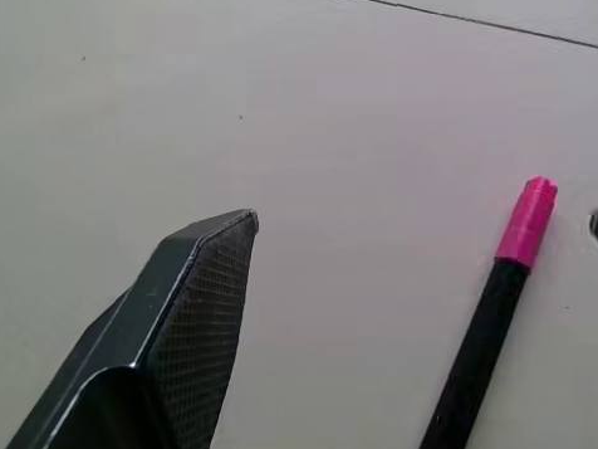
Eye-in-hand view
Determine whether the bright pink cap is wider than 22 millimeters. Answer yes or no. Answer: No
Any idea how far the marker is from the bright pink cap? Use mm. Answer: 52 millimeters
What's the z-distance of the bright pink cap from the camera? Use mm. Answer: 166 millimeters
